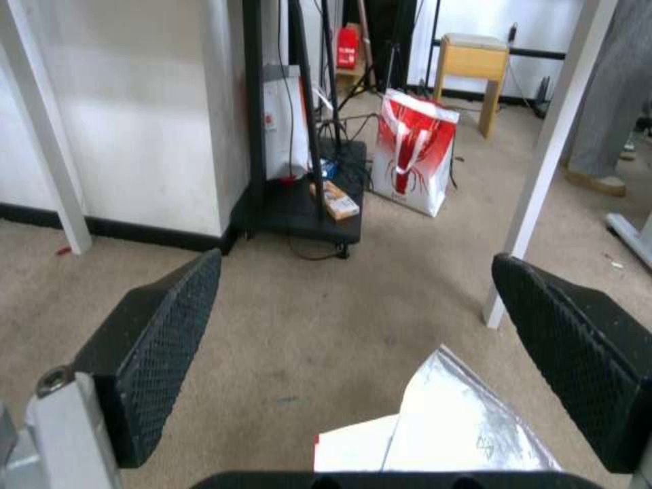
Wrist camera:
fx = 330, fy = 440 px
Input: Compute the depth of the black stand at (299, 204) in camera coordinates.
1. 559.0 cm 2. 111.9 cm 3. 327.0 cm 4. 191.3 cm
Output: 2. 111.9 cm
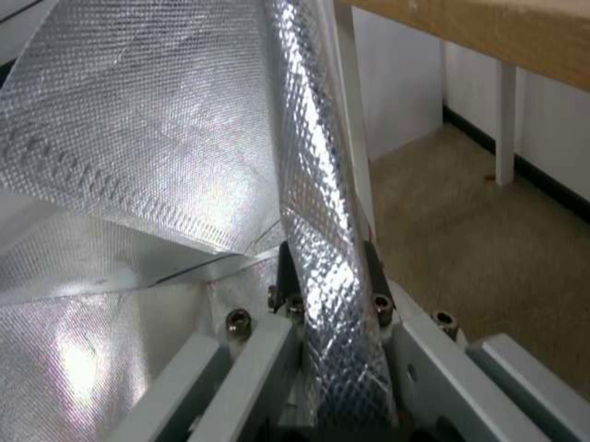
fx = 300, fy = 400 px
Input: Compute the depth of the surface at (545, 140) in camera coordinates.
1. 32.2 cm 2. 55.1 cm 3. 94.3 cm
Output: 3. 94.3 cm
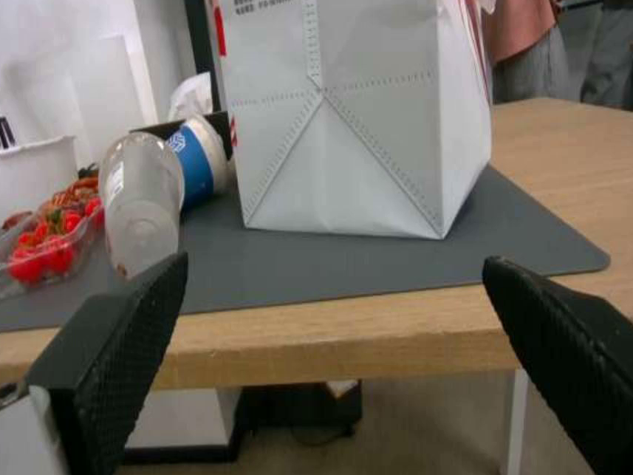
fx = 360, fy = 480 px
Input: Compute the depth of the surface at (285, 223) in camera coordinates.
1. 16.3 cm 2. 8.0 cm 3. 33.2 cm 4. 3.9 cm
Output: 3. 33.2 cm
